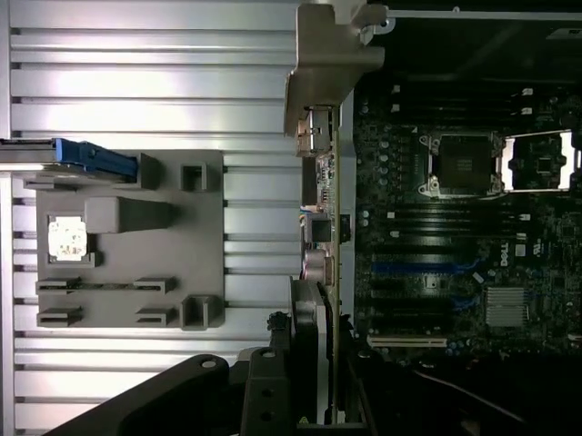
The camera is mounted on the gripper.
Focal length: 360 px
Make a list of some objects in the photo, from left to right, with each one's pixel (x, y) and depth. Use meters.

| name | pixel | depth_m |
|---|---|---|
| silver CPU chip | [67, 235] | 0.399 |
| blue computer component | [92, 157] | 0.290 |
| blue computer component | [386, 268] | 0.400 |
| computer motherboard | [468, 232] | 0.398 |

